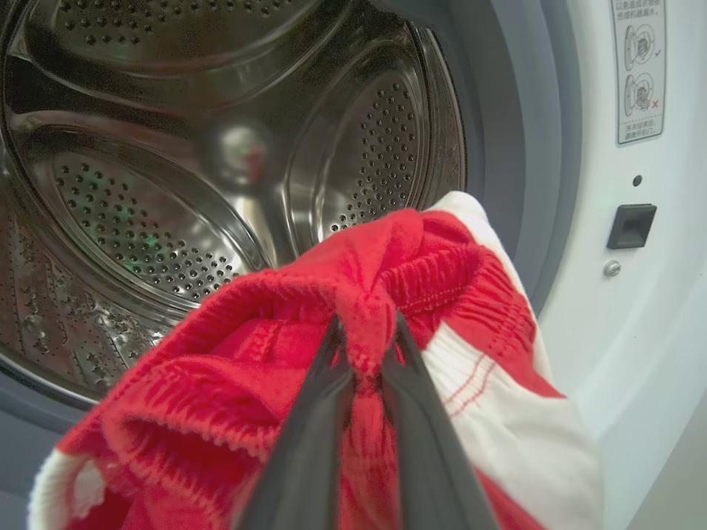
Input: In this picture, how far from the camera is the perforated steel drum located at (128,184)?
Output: 18.4 inches from the camera.
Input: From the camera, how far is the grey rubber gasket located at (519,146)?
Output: I'd say 5.6 inches.
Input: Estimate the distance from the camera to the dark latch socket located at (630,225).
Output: It's roughly 6.5 inches from the lens.
